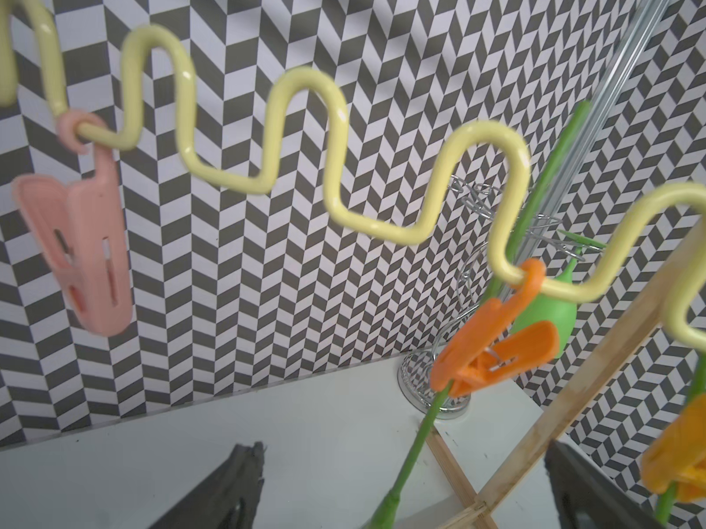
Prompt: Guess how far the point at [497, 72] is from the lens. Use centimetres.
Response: The depth is 39.2 centimetres.

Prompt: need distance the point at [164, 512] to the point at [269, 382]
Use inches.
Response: Around 7.3 inches, point to point.

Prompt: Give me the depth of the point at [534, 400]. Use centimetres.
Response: That's 61.6 centimetres.

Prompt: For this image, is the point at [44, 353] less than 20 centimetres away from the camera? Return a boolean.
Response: false

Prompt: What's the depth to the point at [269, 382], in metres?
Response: It's 0.480 metres away.

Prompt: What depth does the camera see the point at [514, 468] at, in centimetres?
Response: It's roughly 30.8 centimetres from the lens.

